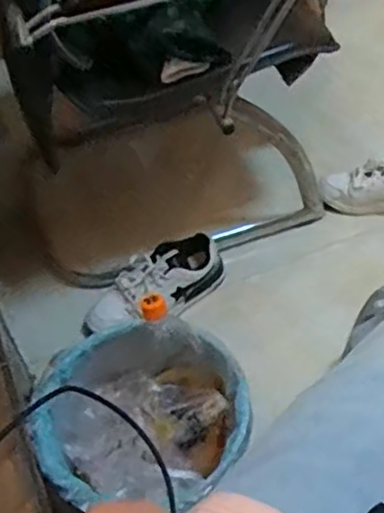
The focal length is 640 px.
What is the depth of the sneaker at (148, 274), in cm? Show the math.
Edge pixels: (82, 333), (218, 251)
Real span across the line of sight ≈ 28.8 cm
Span in the image = √((218 − 82)² + (333 − 251)²) = 159 px
Depth = focal length × real span ÷ span in the image = 640 × 28.8 ÷ 159 = 115.9 cm
